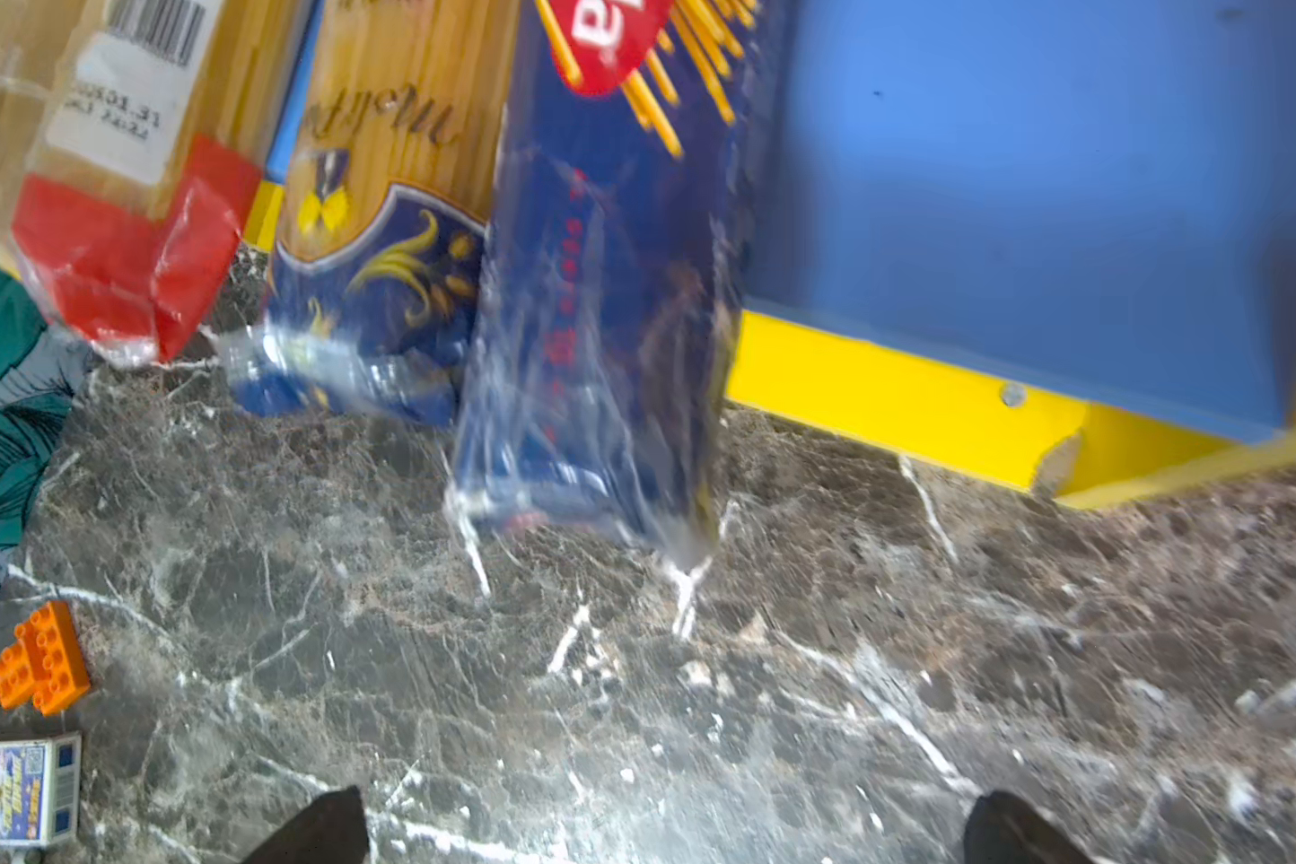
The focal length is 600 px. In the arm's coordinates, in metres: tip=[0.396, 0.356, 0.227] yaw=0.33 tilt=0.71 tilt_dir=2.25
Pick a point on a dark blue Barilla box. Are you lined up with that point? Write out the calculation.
Dark blue Barilla box: at (608, 248)
Going straight down, the gripper lands at: (776, 675)
Offset right in the image ≈ -0.016 m
Offset up in the image ≈ 0.105 m
Image right, in the arm's axes = (cos(yaw), sin(yaw)) = (cos(0.33), sin(0.33)) = (0.946, 0.324)
Image up, in the arm's axes = (-sin(yaw), cos(yaw)) = (-0.324, 0.946)
Move = offset right · image right + offset up · image up = -0.016 · (0.946, 0.324) + 0.105 · (-0.324, 0.946) = (-0.049, 0.094) m
New position = tip + move = (0.396, 0.356) + (-0.049, 0.094) = (0.347, 0.450) m
Length of the move = √((-0.049)² + 0.094²) = 0.106 m
Lined up (within 0.02 m)? 0.106 ≥ 0.02, so no
